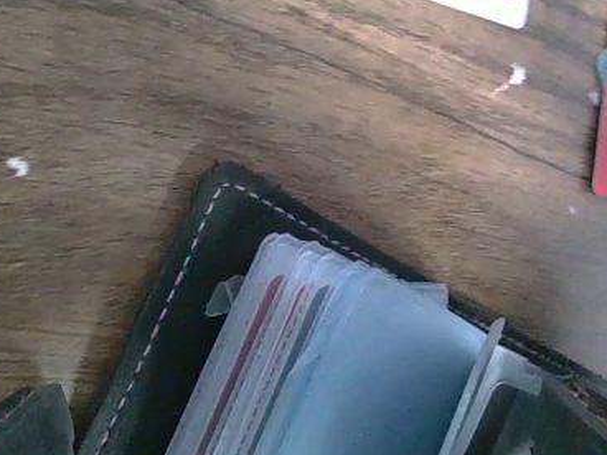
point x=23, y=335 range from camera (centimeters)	10
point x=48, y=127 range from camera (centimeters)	9
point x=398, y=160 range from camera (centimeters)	13
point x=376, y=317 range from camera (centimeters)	11
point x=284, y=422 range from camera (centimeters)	10
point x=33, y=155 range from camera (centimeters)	9
